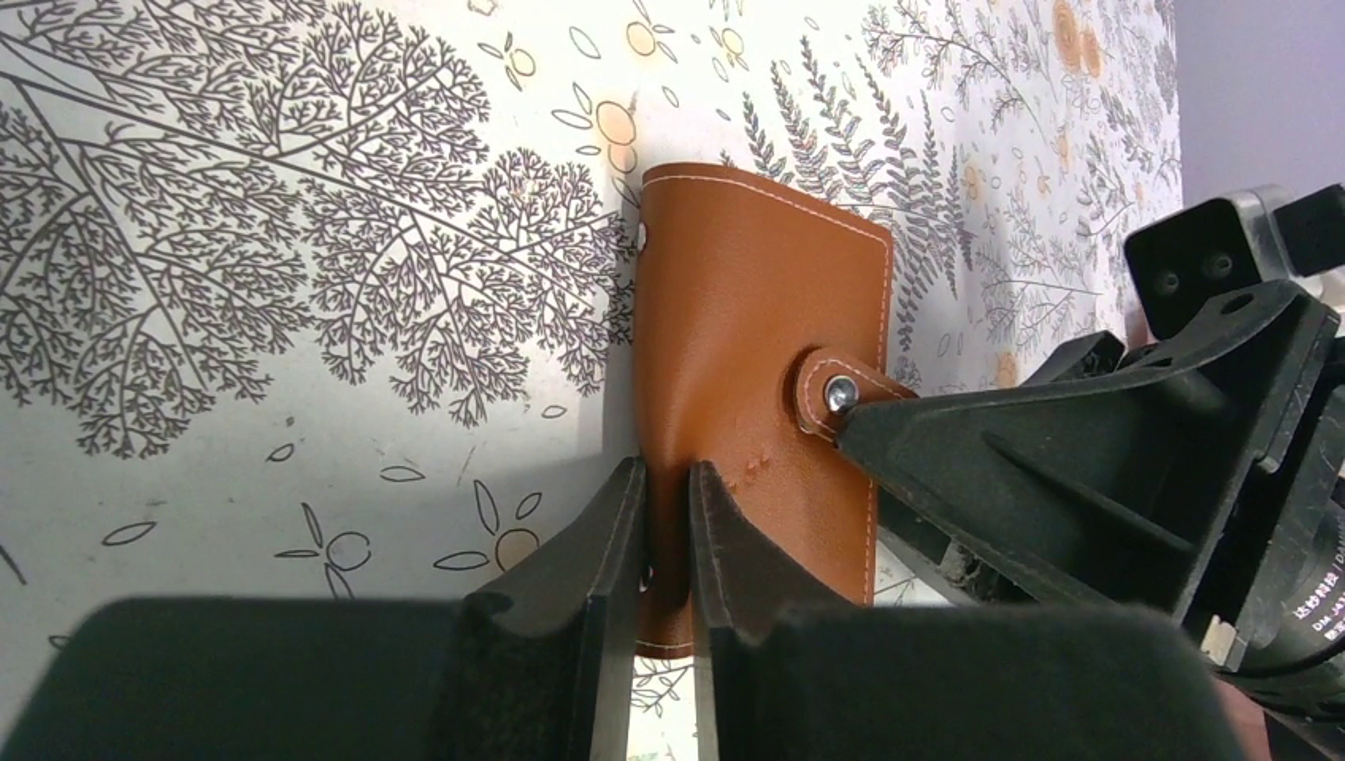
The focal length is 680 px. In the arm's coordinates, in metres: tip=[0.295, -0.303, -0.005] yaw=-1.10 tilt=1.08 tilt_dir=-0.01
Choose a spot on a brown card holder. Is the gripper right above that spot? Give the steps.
Brown card holder: pixel (763, 270)
Where the gripper would land: (641, 470)
Error right in the picture: about 0.021 m
Error up in the picture: about 0.046 m
Picture right, in the arm's axes = (cos(yaw), sin(yaw)) = (cos(-1.10), sin(-1.10)) = (0.454, -0.891)
Picture up, in the arm's axes = (-sin(yaw), cos(yaw)) = (0.891, 0.454)
Move = error right * picture right + error up * picture up = 0.021 * (0.454, -0.891) + 0.046 * (0.891, 0.454) = (0.051, 0.002) m
New position = tip + move = (0.295, -0.303) + (0.051, 0.002) = (0.346, -0.301) m
Distance to move = sqrt(0.051^2 + 0.002^2) = 0.051 m
Lined up (within 0.02 m)? 0.051 >= 0.02, so no
